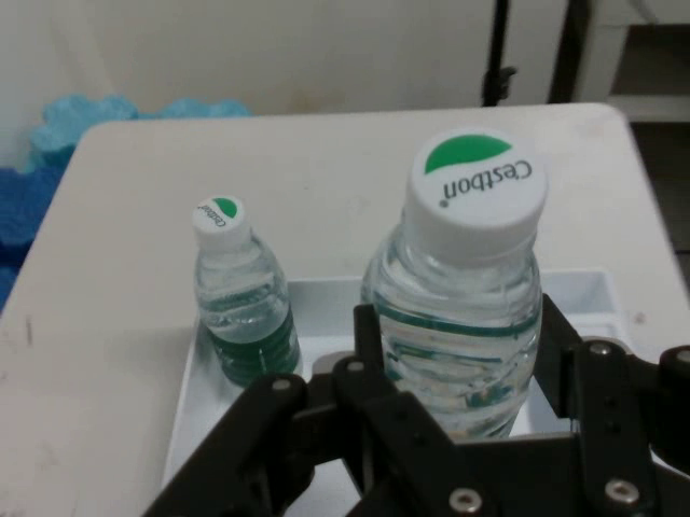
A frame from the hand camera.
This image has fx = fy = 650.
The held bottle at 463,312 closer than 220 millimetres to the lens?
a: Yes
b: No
a
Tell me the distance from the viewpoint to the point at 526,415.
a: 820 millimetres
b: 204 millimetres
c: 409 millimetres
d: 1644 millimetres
c
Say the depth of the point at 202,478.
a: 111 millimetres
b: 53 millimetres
a
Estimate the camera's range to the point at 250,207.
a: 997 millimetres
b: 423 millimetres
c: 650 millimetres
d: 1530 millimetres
c
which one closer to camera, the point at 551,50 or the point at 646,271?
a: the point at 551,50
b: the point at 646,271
b
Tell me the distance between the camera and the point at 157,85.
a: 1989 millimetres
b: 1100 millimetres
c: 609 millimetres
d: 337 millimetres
b
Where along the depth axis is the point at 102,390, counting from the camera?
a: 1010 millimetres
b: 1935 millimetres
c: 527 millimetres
c
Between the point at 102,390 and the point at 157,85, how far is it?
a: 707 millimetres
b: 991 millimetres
a
